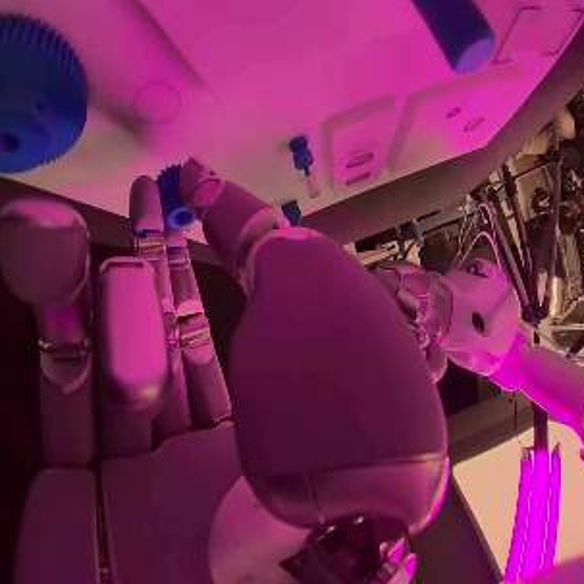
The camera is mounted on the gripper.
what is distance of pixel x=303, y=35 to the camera 8.1 cm
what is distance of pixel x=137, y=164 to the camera 12.3 cm
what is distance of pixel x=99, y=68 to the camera 6.2 cm
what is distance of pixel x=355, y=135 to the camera 16.8 cm
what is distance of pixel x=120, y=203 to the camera 14.9 cm
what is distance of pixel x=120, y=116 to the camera 8.7 cm
